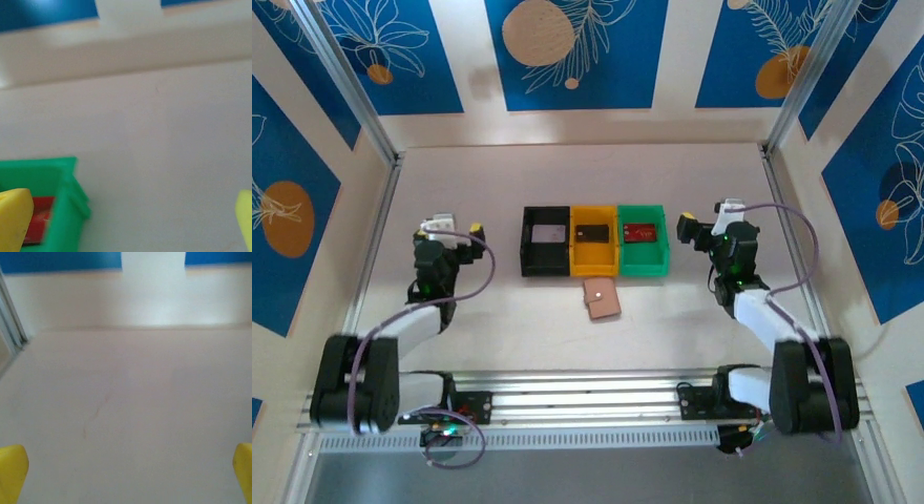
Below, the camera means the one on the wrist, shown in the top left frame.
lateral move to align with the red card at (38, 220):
left by 112 mm
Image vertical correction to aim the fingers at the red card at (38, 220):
down
